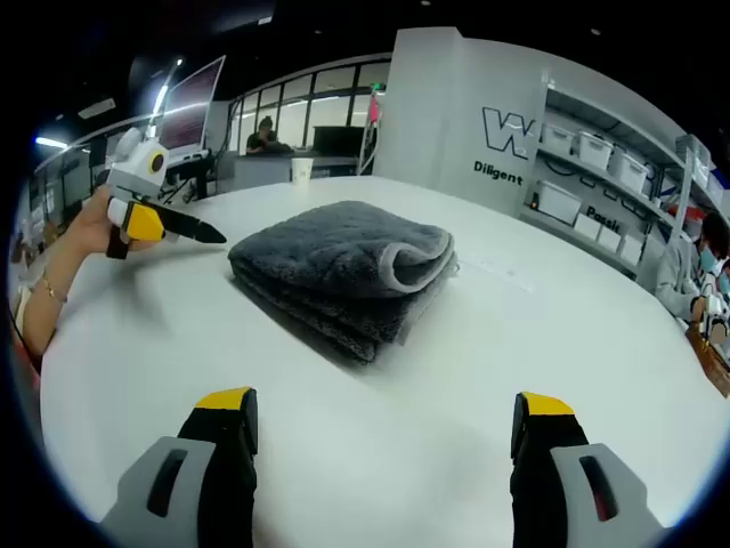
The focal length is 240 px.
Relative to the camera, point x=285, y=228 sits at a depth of 22.4 centimeters.
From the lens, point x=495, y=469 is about 10.0 centimeters away.
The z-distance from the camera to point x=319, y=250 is 16.8 centimeters.
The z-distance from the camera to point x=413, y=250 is 15.3 centimeters.
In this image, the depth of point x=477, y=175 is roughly 218.3 centimeters.
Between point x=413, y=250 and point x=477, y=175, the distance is 253.7 centimeters.
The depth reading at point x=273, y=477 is 8.7 centimeters.
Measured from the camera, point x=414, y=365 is 17.1 centimeters away.
